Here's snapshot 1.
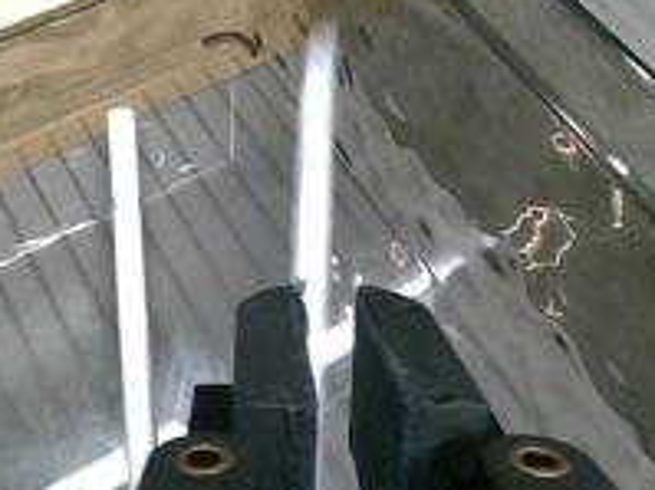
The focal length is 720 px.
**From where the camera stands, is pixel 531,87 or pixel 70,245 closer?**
pixel 531,87

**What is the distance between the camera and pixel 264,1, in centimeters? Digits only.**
21.8

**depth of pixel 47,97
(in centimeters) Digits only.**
20.2

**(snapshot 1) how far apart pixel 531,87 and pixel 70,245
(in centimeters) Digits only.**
12.0

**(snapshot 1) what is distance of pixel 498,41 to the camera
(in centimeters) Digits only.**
14.7

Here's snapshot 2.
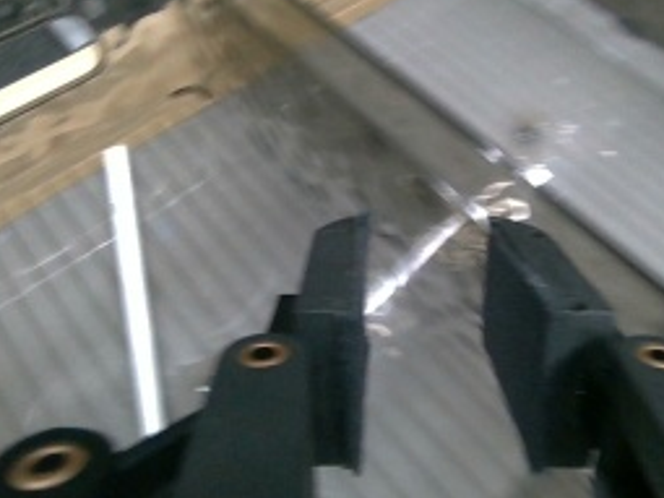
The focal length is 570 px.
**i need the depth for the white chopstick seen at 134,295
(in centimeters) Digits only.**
21.8

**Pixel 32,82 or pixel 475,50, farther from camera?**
pixel 475,50

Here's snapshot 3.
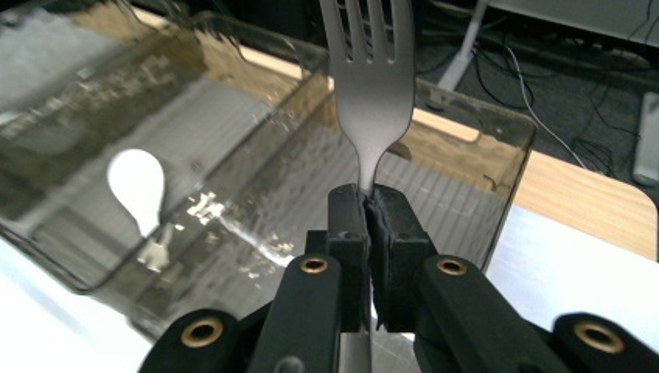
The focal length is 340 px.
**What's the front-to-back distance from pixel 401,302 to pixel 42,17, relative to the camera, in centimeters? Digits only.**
30.8

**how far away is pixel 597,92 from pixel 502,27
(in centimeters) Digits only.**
48.8

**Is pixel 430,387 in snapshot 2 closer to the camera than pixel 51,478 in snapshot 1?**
No

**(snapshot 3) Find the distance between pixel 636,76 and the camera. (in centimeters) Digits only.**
138.1

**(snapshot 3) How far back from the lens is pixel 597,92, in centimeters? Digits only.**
133.8

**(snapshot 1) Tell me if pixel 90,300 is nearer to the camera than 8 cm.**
No

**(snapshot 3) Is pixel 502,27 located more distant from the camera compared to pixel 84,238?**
Yes

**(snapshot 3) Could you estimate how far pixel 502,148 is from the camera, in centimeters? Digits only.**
27.6

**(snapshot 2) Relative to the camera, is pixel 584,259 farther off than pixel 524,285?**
Yes

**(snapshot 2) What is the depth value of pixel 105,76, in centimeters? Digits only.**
23.7

